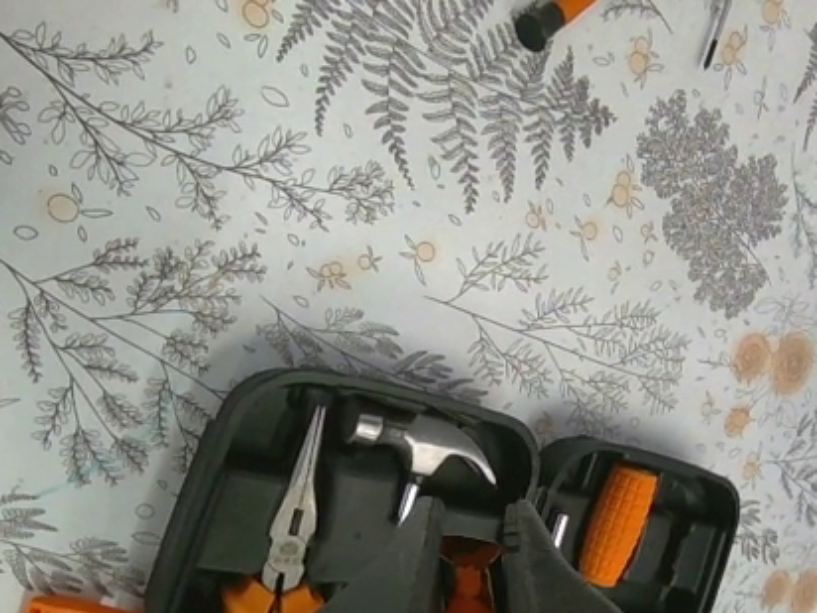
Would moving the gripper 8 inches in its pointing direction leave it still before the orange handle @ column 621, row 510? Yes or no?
No.
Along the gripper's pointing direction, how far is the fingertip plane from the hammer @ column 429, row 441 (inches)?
Approximately 4.6 inches.
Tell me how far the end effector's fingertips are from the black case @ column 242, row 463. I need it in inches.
Approximately 6.1 inches.
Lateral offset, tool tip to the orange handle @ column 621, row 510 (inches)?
2.7 inches to the right.
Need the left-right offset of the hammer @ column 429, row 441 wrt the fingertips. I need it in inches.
0.9 inches to the left.
